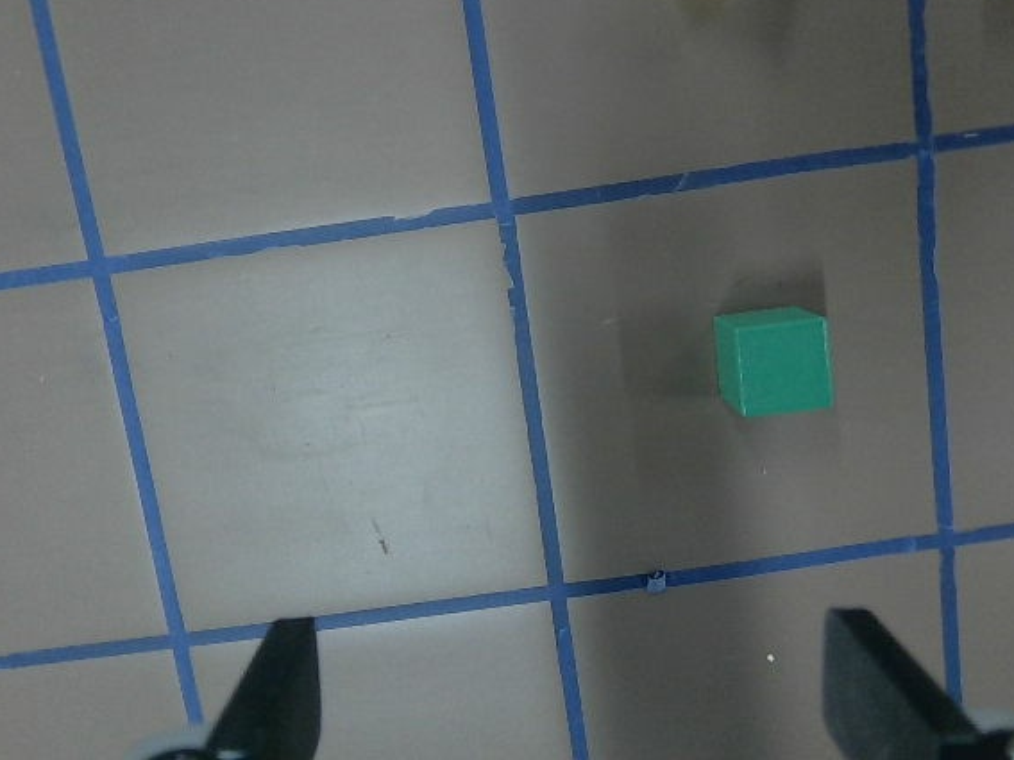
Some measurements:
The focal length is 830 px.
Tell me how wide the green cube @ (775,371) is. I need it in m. 0.062
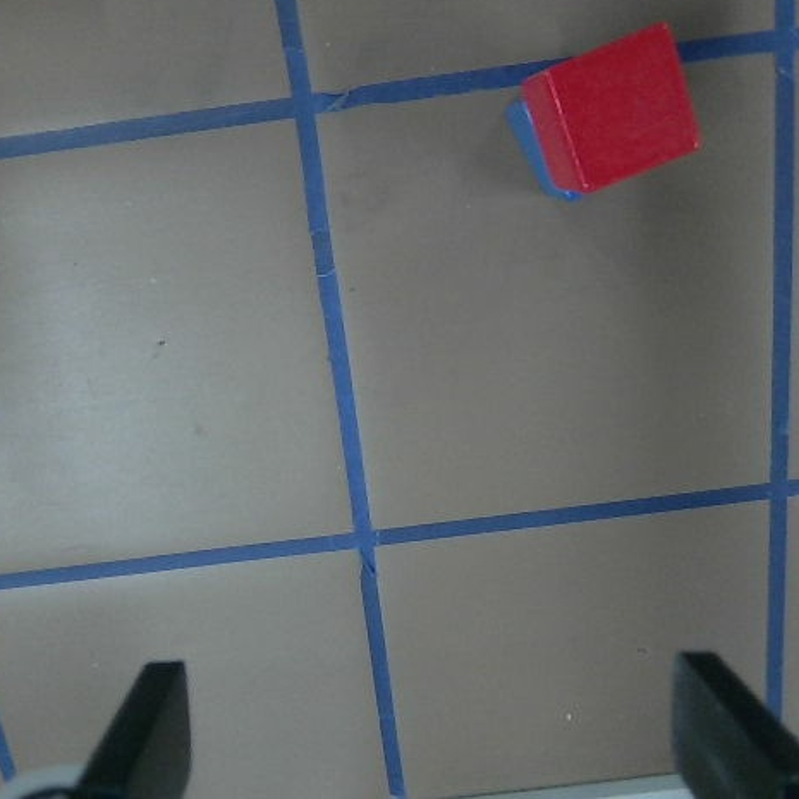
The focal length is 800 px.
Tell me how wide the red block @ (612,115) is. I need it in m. 0.061
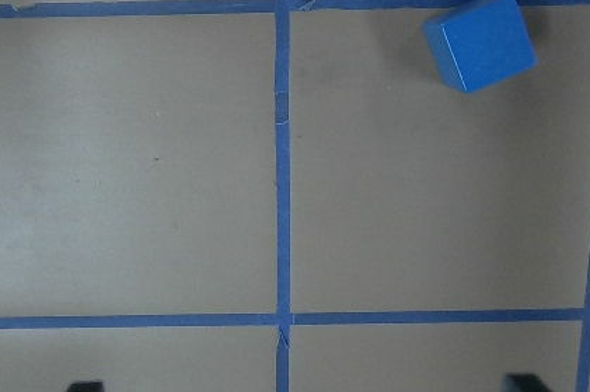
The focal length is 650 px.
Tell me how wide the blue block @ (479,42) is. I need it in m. 0.058
